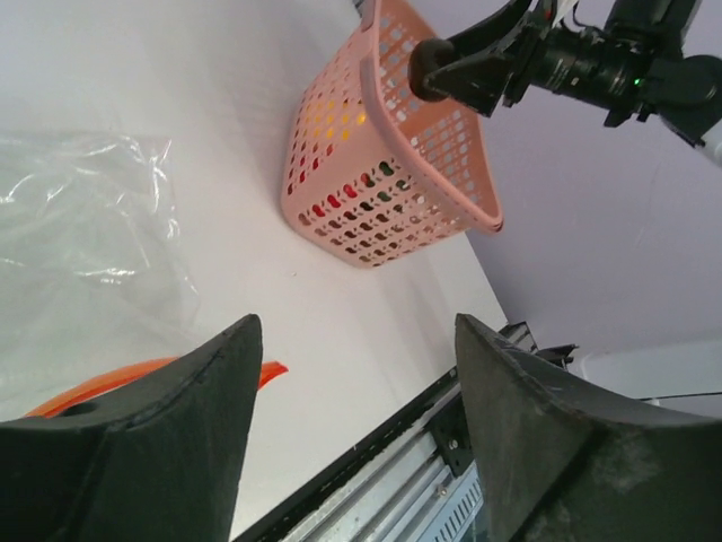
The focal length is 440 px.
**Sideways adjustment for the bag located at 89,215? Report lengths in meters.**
Roughly 0.198 m left for the bag located at 89,215.

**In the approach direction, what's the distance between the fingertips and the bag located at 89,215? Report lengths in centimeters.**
About 15.6 cm, forward only.

